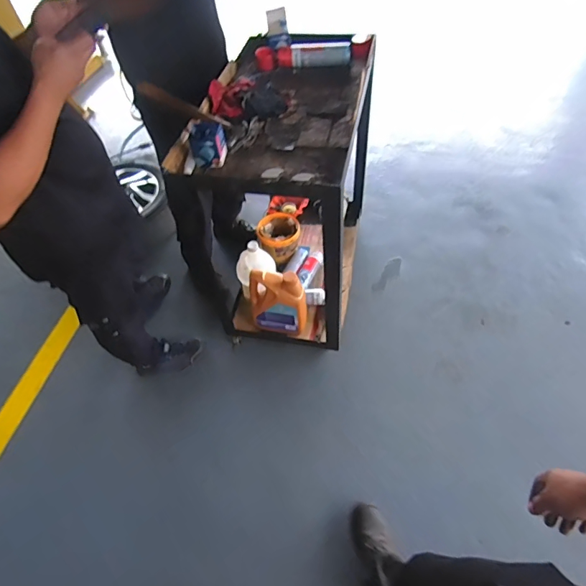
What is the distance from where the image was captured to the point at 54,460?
1.476 meters

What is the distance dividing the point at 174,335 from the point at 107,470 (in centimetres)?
53.0

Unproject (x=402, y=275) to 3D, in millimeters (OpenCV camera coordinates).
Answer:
(467, -75, 1786)

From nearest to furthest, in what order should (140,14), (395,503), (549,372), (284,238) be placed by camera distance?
(140,14) → (395,503) → (549,372) → (284,238)

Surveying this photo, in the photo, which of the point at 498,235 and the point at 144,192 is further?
the point at 144,192

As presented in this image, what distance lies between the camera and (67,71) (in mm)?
781

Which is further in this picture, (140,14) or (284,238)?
(284,238)

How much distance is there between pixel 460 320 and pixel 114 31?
4.869ft

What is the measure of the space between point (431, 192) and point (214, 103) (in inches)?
48.03

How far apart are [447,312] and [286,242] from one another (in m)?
0.707

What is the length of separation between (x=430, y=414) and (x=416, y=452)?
0.133 m

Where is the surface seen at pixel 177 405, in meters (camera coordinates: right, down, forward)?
(-0.432, 0.419, 1.562)

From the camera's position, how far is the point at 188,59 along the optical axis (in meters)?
1.245

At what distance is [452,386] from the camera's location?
1485mm

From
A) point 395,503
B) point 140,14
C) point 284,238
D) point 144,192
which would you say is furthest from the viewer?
point 144,192

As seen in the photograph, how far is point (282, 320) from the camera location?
60.28 inches

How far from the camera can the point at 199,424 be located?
1.547 m

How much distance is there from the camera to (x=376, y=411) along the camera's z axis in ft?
4.844

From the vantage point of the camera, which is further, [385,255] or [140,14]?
[385,255]

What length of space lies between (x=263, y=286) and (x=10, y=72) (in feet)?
2.945

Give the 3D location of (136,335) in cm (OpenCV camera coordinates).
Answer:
(-50.3, 13.5, 134.9)

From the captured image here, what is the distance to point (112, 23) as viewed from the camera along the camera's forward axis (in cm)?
114.9

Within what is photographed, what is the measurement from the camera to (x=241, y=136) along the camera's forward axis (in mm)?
1141
